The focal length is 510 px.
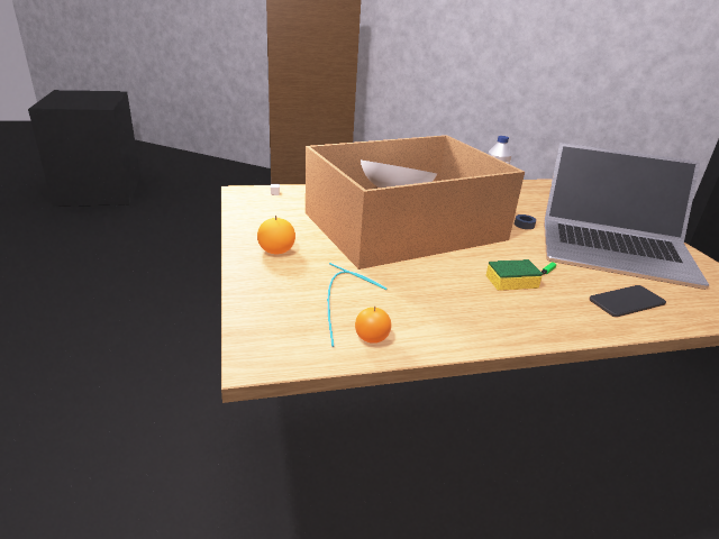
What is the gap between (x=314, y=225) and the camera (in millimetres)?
1215

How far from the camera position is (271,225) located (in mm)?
1039

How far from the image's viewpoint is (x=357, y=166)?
4.163 feet

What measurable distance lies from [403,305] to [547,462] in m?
1.134

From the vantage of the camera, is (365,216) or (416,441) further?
(416,441)

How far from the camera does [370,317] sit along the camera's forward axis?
2.658ft

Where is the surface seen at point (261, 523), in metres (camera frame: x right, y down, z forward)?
(-0.284, 0.736, 1.473)

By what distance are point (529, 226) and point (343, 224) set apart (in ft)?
1.630

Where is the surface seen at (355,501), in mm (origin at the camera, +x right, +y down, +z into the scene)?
(-12, 708, 1556)

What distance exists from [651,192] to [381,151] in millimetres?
672

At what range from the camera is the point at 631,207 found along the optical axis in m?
1.263

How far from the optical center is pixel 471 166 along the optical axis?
50.22 inches

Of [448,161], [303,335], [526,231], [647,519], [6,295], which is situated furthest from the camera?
[6,295]

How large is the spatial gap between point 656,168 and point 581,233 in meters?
0.248

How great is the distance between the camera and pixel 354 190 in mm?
996

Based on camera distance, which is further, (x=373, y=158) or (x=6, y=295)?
(x=6, y=295)

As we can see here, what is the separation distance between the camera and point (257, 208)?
128.0cm
